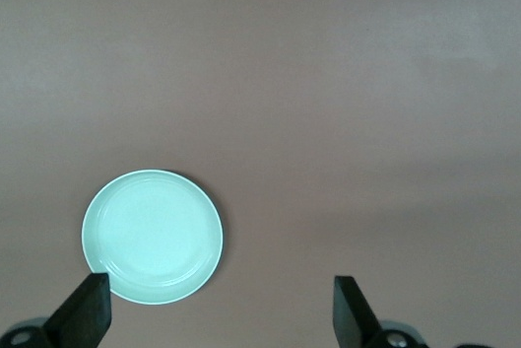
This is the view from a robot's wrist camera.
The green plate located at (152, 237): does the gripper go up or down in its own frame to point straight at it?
down

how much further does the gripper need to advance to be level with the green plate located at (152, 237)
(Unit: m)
about 0.386 m

